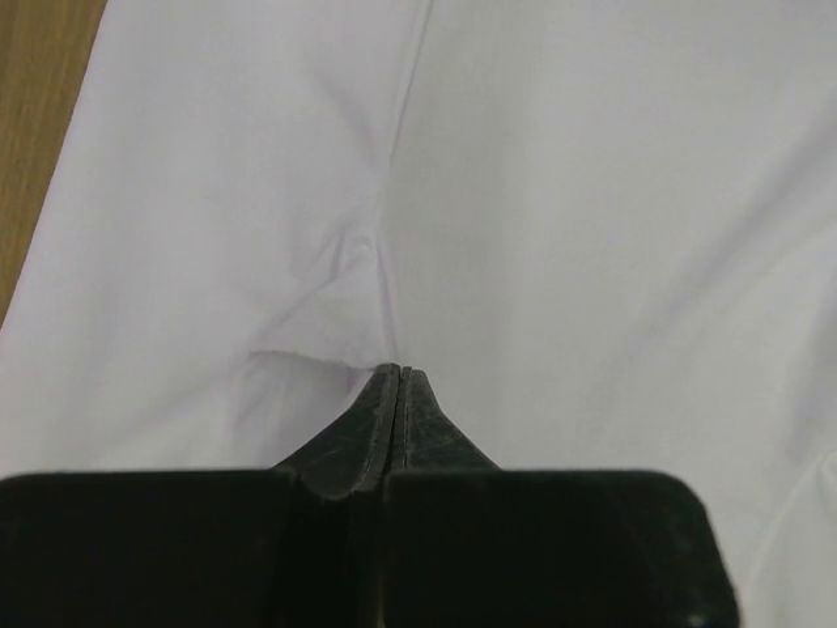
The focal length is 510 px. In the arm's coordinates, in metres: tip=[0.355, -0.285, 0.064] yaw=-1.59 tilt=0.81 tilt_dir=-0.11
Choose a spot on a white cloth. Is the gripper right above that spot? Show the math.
White cloth: at (599, 186)
Going straight down, the gripper lands at: (395, 353)
Offset right in the image: about 0.081 m
Offset up in the image: about 0.065 m
Image right, in the arm's axes = (cos(yaw), sin(yaw)) = (cos(-1.59), sin(-1.59)) = (-0.019, -1.000)
Image up, in the arm's axes = (-sin(yaw), cos(yaw)) = (1.000, -0.019)
Move = offset right * image right + offset up * image up = 0.081 * (-0.019, -1.000) + 0.065 * (1.000, -0.019) = (0.063, -0.082) m
New position = tip + move = (0.355, -0.285) + (0.063, -0.082) = (0.418, -0.367) m
Length of the move = sqrt(0.063^2 + (-0.082)^2) = 0.103 m
Lined up (within 0.02 m)? 0.103 >= 0.02, so no
